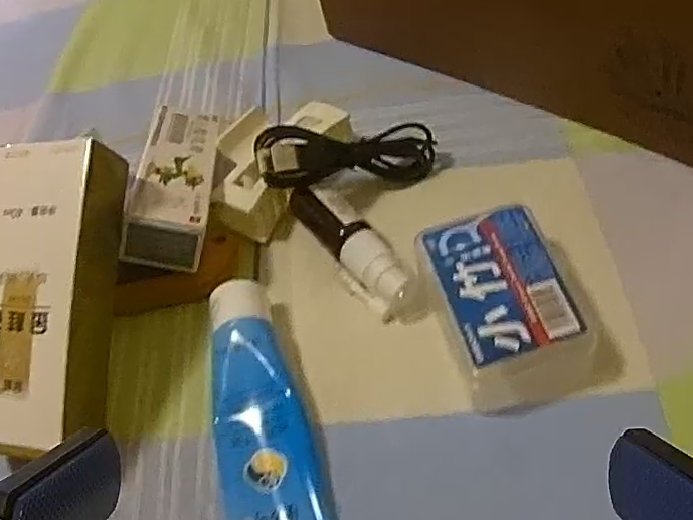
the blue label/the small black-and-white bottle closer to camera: The blue label
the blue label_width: 0.048 m
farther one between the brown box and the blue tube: The brown box
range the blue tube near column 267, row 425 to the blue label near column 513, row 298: 0.113 m
